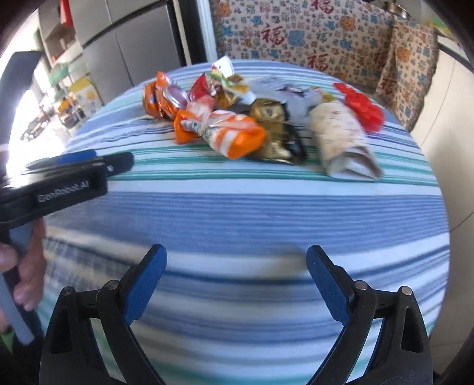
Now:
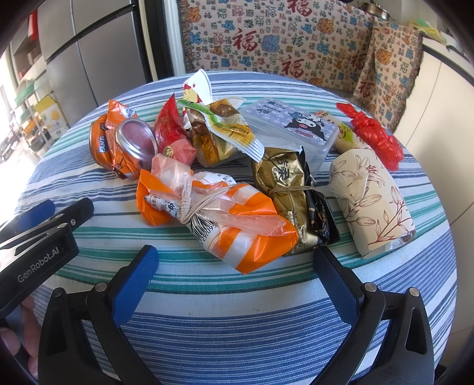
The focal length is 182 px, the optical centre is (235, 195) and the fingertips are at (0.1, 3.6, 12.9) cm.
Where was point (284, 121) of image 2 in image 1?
[277, 88]
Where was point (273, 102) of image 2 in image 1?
[275, 78]
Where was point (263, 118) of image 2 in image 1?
[262, 86]
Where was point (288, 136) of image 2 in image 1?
[277, 95]
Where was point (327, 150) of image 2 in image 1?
[306, 104]
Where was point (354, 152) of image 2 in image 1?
[326, 104]
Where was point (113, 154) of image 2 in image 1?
[159, 104]
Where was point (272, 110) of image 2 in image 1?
[271, 82]
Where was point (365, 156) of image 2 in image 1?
[333, 106]
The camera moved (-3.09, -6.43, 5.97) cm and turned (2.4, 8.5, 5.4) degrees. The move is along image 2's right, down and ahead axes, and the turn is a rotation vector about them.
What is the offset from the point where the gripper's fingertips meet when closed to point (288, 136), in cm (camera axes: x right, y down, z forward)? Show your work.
Match in image 1: (277, 95)
Lens distortion: large, but it has little effect on this depth
Corrected for the turn = (277, 95) rotated by (-2.4, -8.5, -5.4) degrees = (240, 104)
Parallax in x = 240 − 288 = -48 px
Pixels from centre = 240 − 235 = 5 px
Depth = (focal length × move right − pixels from centre × move ahead) ÷ parallax = (182 × (-3.09) − 5 × 5.97) ÷ (-48) = (-562.38 − 29.85) ÷ (-48) = -592.23 ÷ (-48) = 12.3 cm
Right of the camera ≈ 3.9 cm
Down from the camera ≈ -4.3 cm
From the fingertips = (right, down, depth) − fingertips = (3.9, -4.3, 12.3) − (0.1, 3.6, 12.9) = (3.8, -7.9, -0.6) cm
Between the fingers? no
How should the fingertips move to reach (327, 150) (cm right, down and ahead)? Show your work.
Match in image 1: (306, 104)
Lens distortion: large, but it has little effect on this depth
Corrected for the turn = (306, 104) rotated by (-2.4, -8.5, -5.4) degrees = (268, 112)
Parallax in x = 268 − 327 = -59 px
Pixels from centre = 268 − 235 = 33 px
Depth = (focal length × move right − pixels from centre × move ahead) ÷ parallax = (182 × (-3.09) − 33 × 5.97) ÷ (-59) = (-562.38 − 197.01) ÷ (-59) = -759.39 ÷ (-59) = 12.9 cm
Right of the camera ≈ 7.3 cm
Down from the camera ≈ -3.7 cm
From the fingertips = (right, down, depth) − fingertips = (7.3, -3.7, 12.9) − (0.1, 3.6, 12.9) = (7.2, -7.3, 0.0) cm
Between the fingers? no
